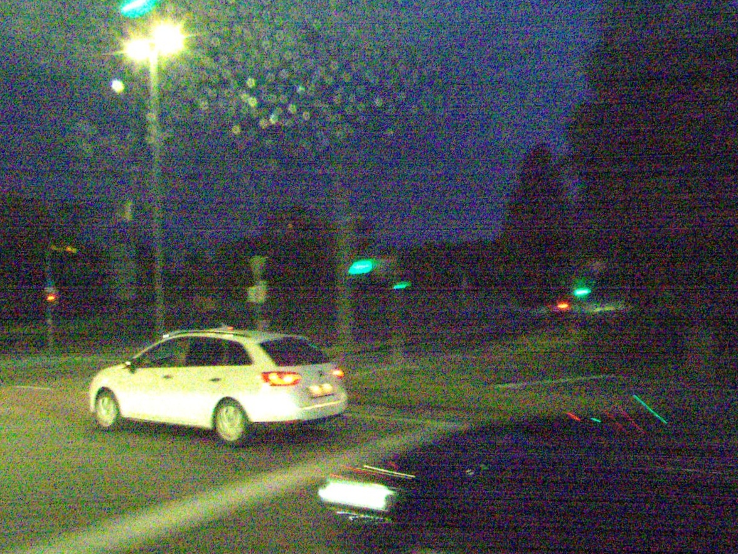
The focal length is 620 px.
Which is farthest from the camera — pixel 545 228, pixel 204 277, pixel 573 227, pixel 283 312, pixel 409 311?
pixel 409 311

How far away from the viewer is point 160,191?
20.7m

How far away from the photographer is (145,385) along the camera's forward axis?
8427 millimetres

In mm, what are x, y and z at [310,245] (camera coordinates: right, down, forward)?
(-6158, -3105, 65876)

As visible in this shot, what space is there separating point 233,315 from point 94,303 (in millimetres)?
10950

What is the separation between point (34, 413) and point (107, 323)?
3130cm

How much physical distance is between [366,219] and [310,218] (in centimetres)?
5397

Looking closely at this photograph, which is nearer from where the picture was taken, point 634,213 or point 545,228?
point 634,213

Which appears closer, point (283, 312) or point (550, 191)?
point (550, 191)

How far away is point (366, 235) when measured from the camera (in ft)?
40.8

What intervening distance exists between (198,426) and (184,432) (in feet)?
2.43

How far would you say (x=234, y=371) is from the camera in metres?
7.70

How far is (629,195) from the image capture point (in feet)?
74.5

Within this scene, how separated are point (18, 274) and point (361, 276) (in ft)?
137

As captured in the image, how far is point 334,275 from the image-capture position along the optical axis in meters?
63.1

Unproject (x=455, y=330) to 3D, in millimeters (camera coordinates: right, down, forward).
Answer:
(6326, 3763, 45218)

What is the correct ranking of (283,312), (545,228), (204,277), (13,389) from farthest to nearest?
(283,312)
(204,277)
(545,228)
(13,389)

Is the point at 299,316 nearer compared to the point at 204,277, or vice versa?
the point at 204,277

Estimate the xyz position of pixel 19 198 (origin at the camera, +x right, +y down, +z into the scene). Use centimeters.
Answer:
(-2680, -569, 4753)

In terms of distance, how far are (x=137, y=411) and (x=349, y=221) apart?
220 inches

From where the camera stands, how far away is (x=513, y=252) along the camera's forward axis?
33.2m

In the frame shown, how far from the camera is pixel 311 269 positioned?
215 feet

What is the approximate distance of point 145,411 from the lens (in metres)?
8.43
